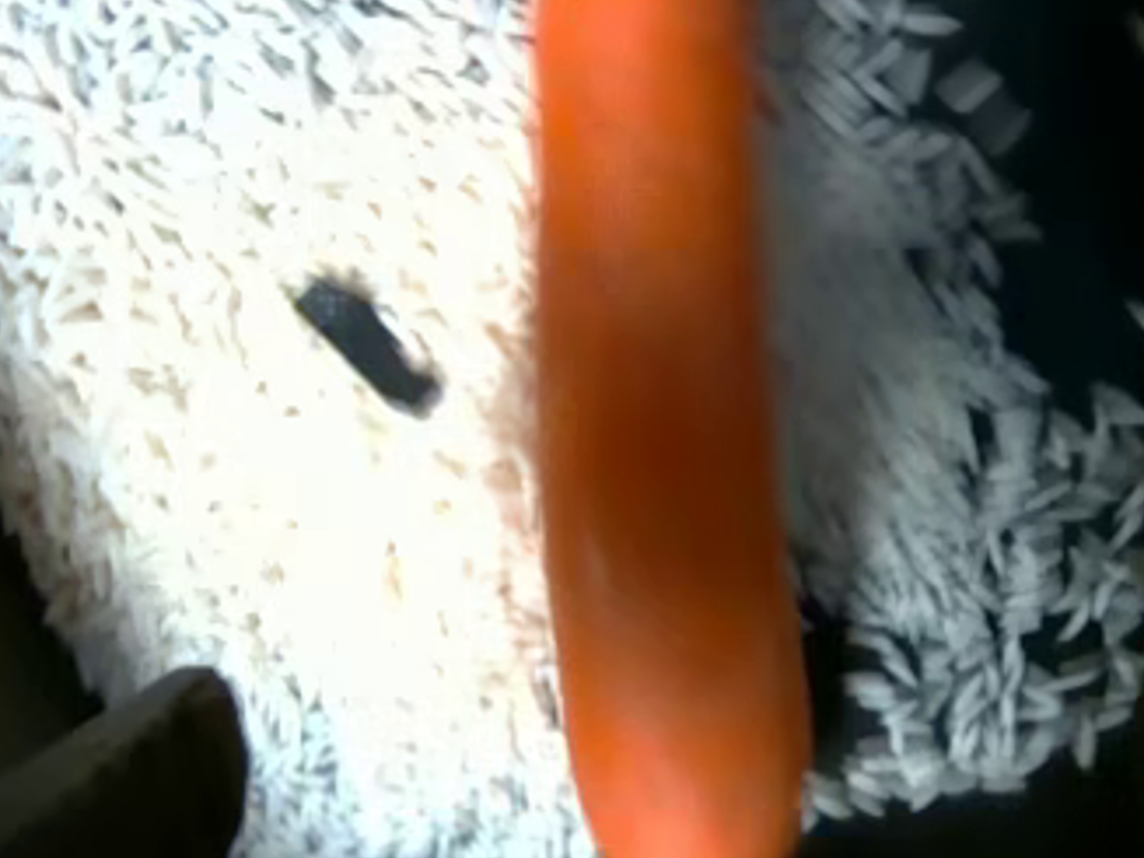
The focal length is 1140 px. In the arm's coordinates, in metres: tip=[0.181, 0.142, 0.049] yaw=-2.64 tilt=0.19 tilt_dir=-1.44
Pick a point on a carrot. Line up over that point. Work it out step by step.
Carrot: pixel (662, 506)
Going straight down, the gripper lands at: (675, 608)
Offset right in the image ≈ -0.002 m
Offset up in the image ≈ 0.010 m
Image right, in the arm's axes = (cos(yaw), sin(yaw)) = (cos(-2.64), sin(-2.64)) = (-0.877, -0.481)
Image up, in the arm's axes = (-sin(yaw), cos(yaw)) = (0.481, -0.877)
Move = offset right * image right + offset up * image up = -0.002 * (-0.877, -0.481) + 0.010 * (0.481, -0.877) = (0.007, -0.008) m
Target = tip + move = (0.181, 0.142) + (0.007, -0.008) = (0.188, 0.134) m
Length of the move = sqrt(0.007^2 + (-0.008)^2) = 0.011 m
Already lined up (within 0.02 m)? 0.011 < 0.02, so yes
